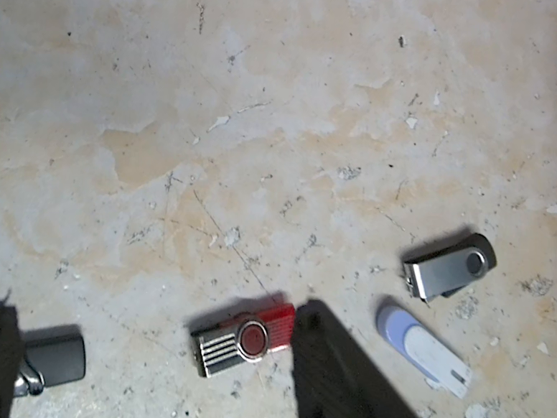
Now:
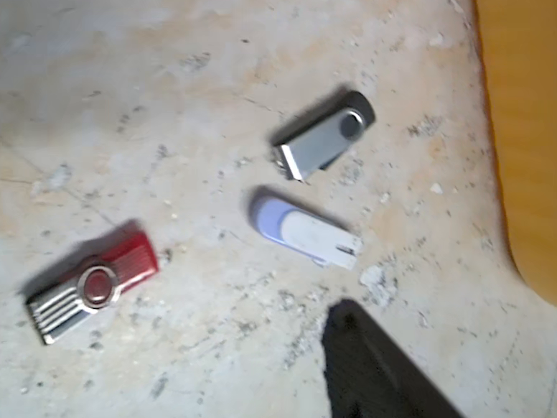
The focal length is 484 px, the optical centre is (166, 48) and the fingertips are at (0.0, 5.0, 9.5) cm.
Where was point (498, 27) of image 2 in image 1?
out of view
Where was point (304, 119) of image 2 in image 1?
[432, 246]
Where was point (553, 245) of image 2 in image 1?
out of view
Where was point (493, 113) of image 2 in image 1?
out of view
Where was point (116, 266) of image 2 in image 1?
[269, 326]
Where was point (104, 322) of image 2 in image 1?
[245, 376]
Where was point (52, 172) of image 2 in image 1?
[227, 232]
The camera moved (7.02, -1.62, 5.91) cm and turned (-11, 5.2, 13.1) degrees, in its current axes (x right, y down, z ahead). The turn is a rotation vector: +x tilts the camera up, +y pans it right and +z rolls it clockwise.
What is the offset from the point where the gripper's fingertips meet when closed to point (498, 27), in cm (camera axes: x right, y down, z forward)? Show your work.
In image 1: out of view, so can't triangulate
Depth ≈ 26.4 cm
Right of the camera = (x − centre x) × depth ÷ focal length = (498 − 166) × 26.4 ÷ 484 = 18.1 cm
Down from the camera = (y − centre y) × depth ÷ focal length = (27 − 48) × 26.4 ÷ 484 = -1.1 cm
From the fingertips = (right, down, depth) − fingertips = (18.1, -1.1, 26.4) − (0.0, 5.0, 9.5) = (18.1, -6.1, 16.9) cm
Is that point where the fingertips would close? no
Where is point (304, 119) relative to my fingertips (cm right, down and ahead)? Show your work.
In image 1: (432, 246)
Lens distortion: small
With the camera's turn undone = (432, 246) rotated by (11, -5.2, -13.1) degrees = (391, 85)
Shift in x = 391 − 304 = 87 px
Pixels from centre = 391 − 166 = 225 px
Depth = (focal length × move right − pixels from centre × move ahead) ÷ shift = (484 × 7.02 − 225 × 5.91) ÷ 87 = (3397.68 − 1329.75) ÷ 87 = 2067.93 ÷ 87 = 23.8 cm
Right of the camera ≈ 6.8 cm
Down from the camera ≈ 3.3 cm
From the fingertips = (right, down, depth) − fingertips = (6.8, 3.3, 23.8) − (0.0, 5.0, 9.5) = (6.8, -1.7, 14.3) cm
Is that point where the fingertips would close? no
